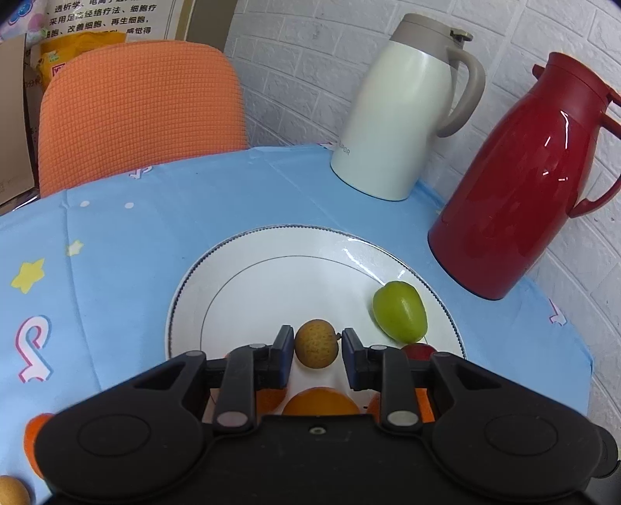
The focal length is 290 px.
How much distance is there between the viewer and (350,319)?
0.215m

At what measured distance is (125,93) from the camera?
284mm

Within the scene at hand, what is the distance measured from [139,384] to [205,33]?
3.096 ft

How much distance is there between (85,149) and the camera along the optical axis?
0.894ft

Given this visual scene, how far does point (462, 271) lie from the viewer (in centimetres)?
29.4

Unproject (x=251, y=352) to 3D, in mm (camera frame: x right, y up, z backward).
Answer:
(-25, -31, -99)

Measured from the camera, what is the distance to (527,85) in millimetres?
252

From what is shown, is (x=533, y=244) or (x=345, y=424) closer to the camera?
(x=345, y=424)

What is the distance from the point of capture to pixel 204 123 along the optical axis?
0.395 m

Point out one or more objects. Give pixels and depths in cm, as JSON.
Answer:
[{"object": "orange chair", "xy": [144, 105], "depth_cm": 31.3}, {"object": "small brown speckled fruit", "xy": [317, 344], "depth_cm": 14.7}, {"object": "red jug", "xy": [524, 187], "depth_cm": 22.0}, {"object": "white plate", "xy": [272, 280], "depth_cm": 21.5}, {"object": "white jug", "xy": [392, 117], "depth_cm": 30.4}]

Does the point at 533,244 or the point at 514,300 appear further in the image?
the point at 514,300

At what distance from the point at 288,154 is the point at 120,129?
255mm

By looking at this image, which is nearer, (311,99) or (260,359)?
(260,359)

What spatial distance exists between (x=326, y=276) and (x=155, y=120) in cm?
34.9

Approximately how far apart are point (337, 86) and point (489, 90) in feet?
0.934

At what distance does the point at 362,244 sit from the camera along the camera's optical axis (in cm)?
24.2

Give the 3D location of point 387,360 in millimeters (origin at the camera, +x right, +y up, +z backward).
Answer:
(24, -33, -96)

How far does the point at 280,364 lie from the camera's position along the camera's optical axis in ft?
0.356
